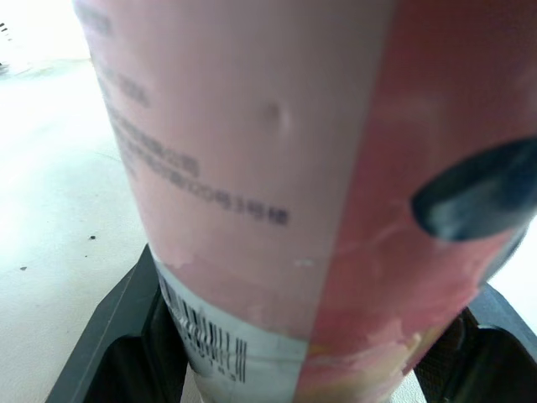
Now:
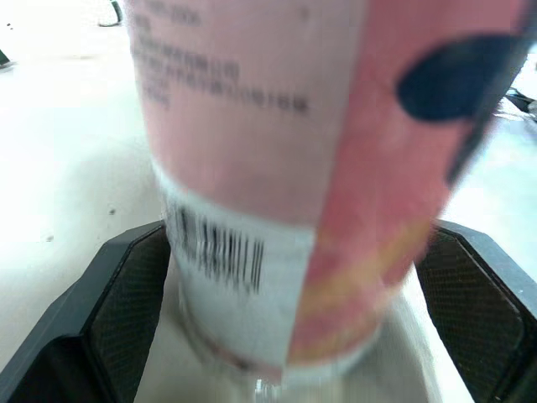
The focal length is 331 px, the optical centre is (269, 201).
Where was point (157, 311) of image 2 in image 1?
on the gripper
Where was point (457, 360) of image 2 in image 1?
on the gripper
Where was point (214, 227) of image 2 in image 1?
moved
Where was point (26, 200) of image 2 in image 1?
out of view
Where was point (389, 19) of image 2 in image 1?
moved
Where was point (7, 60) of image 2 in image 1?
out of view
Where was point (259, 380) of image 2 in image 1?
out of view
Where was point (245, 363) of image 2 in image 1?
out of view
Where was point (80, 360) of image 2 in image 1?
on the gripper
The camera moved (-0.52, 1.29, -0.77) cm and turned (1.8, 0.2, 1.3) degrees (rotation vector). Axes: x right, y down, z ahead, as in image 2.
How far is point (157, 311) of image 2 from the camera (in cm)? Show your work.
Same point in image 1: it moves with the camera, so can't triangulate
Depth by eye ≈ 8.3 cm
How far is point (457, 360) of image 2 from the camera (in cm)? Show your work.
Same point in image 1: it moves with the camera, so can't triangulate
Depth by eye ≈ 7.1 cm
